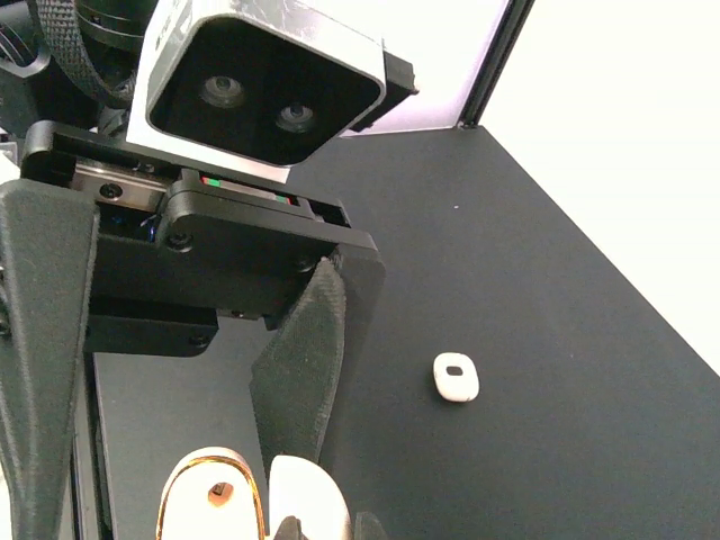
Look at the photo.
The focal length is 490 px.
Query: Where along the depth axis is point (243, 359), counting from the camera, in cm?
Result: 50.0
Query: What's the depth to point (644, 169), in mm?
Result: 703
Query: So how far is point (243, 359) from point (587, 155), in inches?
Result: 23.9
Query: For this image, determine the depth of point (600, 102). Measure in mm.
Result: 744
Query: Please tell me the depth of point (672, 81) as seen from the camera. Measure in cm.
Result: 65.3
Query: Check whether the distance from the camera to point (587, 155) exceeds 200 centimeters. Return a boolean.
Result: False
